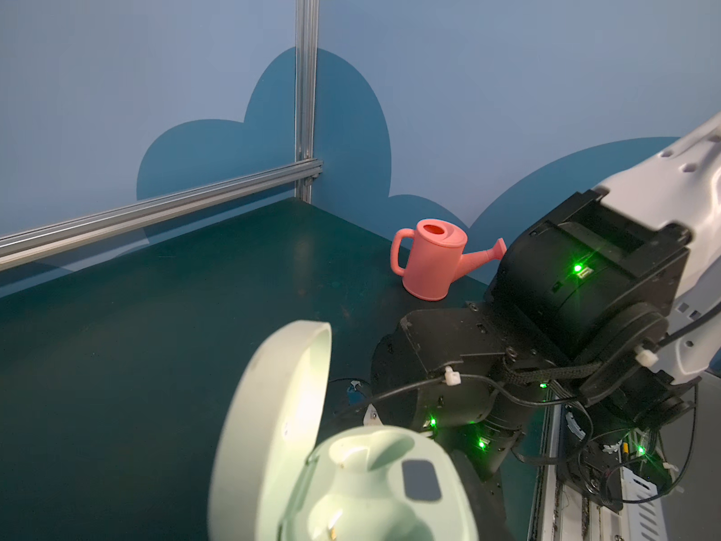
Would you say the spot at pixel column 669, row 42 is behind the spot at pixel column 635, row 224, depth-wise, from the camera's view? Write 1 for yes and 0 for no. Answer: 1
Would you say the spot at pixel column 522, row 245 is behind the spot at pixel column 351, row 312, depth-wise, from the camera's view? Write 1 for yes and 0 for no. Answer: 0
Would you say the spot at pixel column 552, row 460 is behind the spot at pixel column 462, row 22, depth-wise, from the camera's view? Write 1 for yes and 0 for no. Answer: 0
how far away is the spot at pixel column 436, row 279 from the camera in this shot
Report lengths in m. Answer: 0.537 m
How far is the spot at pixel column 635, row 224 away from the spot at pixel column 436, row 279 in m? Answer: 0.383 m
